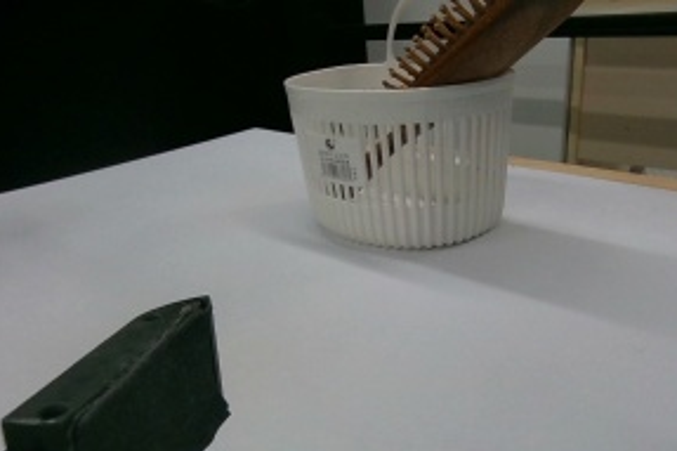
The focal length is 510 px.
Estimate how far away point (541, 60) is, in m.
1.441
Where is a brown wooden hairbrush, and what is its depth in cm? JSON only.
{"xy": [477, 34], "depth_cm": 25.8}
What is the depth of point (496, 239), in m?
0.344
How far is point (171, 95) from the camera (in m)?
1.431
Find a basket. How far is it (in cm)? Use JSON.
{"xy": [402, 147], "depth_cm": 29.9}
